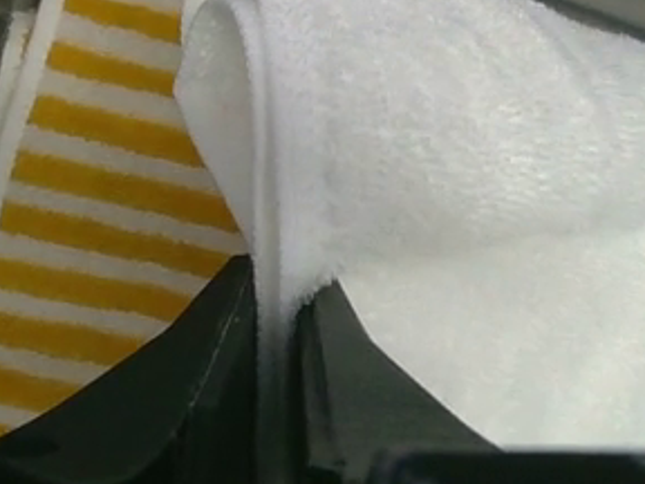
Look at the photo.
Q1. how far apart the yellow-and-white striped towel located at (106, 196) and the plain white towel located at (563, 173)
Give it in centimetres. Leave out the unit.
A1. 13.0

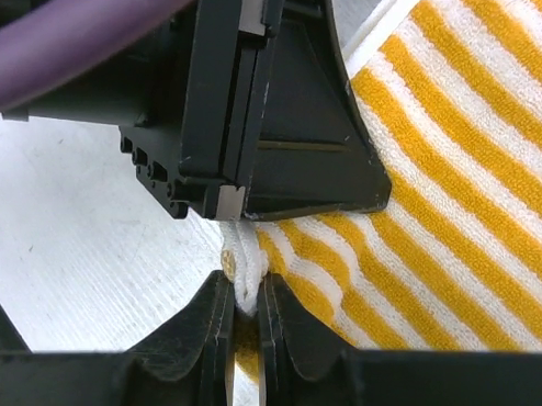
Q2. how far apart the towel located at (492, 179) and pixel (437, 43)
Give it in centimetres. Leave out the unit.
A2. 5.7

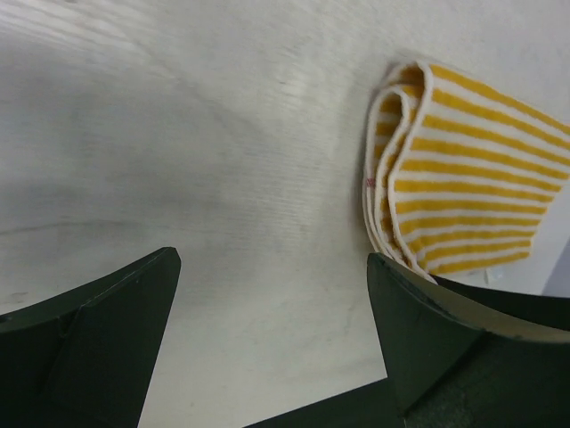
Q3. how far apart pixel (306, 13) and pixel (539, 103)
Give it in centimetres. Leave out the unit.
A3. 32.7

